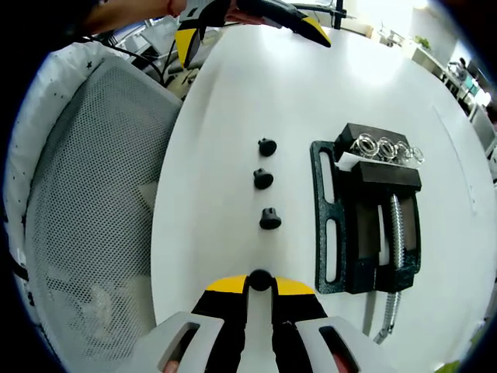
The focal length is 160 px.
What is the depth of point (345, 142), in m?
0.131
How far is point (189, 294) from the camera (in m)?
0.132
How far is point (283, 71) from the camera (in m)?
0.213
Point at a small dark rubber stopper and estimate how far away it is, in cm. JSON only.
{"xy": [269, 221], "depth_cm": 13.5}
